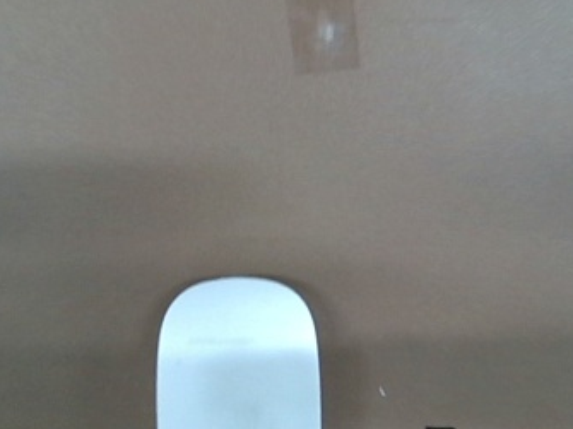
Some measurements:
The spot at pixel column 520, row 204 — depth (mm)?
246 millimetres.
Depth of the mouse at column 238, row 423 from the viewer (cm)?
23.7 centimetres.
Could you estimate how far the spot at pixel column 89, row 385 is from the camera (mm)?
254 millimetres.
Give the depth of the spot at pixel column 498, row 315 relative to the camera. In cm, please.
25.2 centimetres.
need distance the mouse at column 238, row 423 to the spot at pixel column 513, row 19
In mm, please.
175 millimetres.
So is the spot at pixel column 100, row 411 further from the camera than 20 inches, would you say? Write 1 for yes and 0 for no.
0
